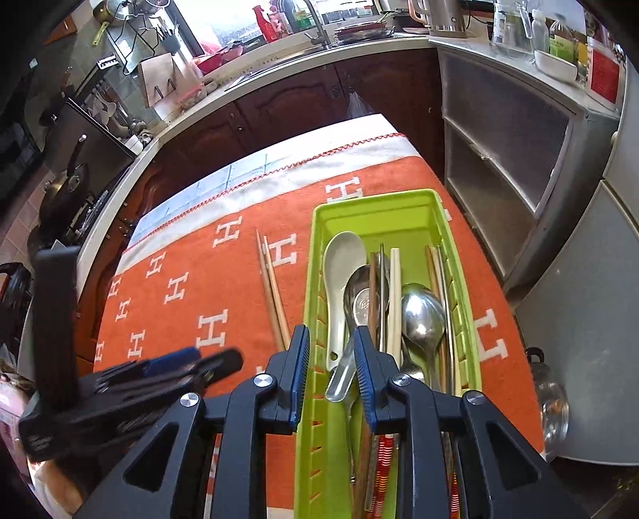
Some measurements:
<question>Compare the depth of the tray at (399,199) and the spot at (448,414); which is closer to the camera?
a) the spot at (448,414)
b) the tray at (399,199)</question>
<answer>a</answer>
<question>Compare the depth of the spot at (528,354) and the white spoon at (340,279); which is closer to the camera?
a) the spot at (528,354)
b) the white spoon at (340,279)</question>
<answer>b</answer>
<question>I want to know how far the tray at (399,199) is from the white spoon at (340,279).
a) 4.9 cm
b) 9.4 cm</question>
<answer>b</answer>
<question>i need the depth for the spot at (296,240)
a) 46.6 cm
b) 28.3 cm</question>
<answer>b</answer>
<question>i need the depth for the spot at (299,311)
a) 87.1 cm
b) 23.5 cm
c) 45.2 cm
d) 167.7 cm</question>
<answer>b</answer>
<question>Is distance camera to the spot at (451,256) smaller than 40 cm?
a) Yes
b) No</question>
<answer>a</answer>
